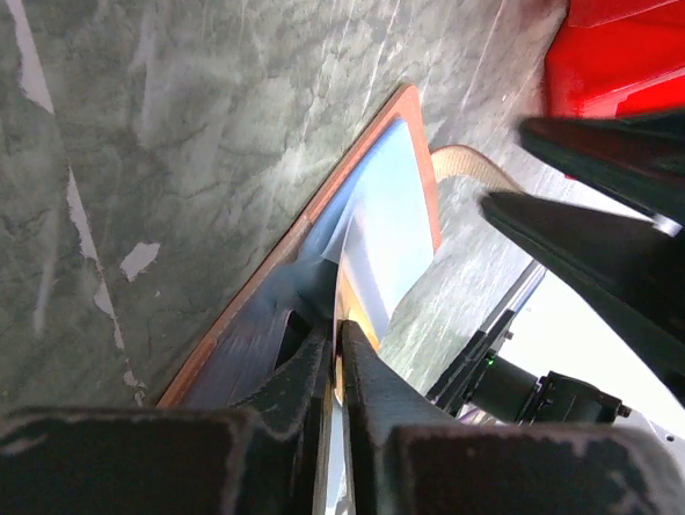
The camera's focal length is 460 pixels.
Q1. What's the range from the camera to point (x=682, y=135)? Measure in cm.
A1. 14.2 cm.

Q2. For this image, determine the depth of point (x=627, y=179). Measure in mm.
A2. 122 mm.

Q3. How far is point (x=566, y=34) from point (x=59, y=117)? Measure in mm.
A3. 268 mm.

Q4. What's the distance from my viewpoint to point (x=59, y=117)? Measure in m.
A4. 0.071 m.

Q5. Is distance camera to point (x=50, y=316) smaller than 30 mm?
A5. Nope.

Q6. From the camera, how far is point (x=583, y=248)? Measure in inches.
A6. 5.7 in.

